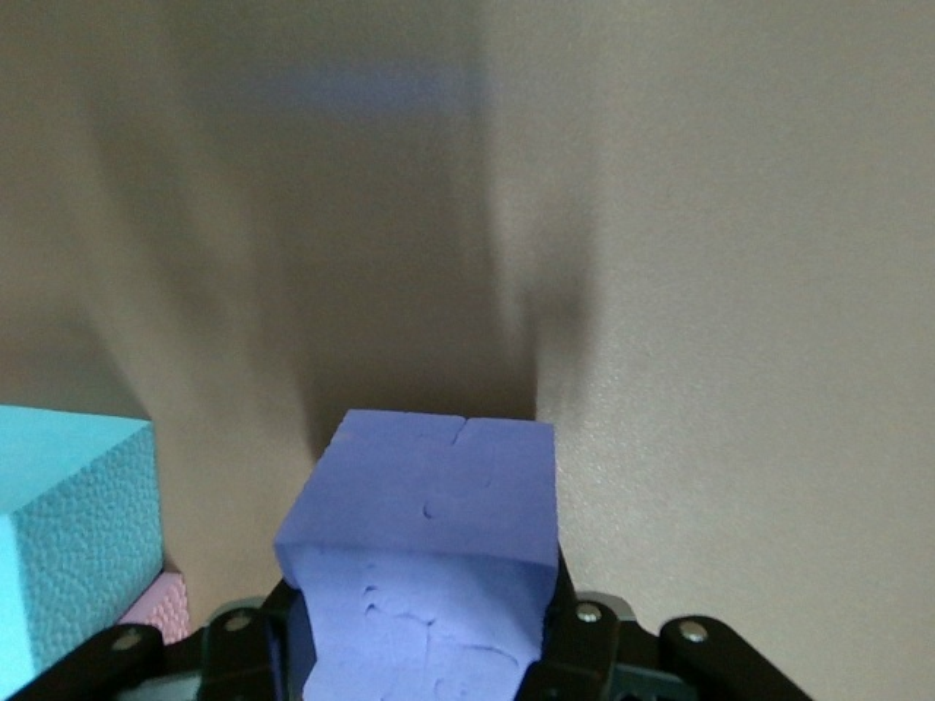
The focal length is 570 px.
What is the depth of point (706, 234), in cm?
17.0
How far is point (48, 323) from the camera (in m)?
0.185
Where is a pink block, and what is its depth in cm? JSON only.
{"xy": [161, 606], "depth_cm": 19.8}
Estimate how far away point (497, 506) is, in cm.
13.1
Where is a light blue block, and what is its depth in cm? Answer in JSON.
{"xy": [79, 488], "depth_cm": 16.2}
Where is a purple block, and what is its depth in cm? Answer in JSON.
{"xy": [417, 539], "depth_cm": 12.1}
